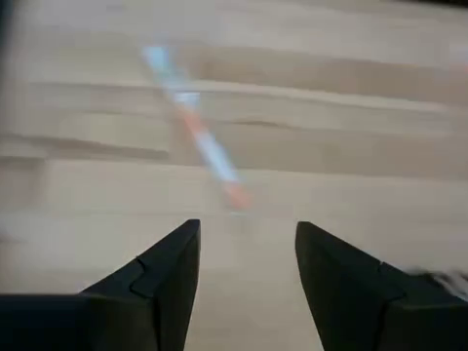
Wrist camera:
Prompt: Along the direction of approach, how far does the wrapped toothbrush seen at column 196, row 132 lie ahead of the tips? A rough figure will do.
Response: About 21 centimetres.

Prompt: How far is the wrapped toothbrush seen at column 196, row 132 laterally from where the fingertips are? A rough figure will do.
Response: Best guess: 3 centimetres to the left.

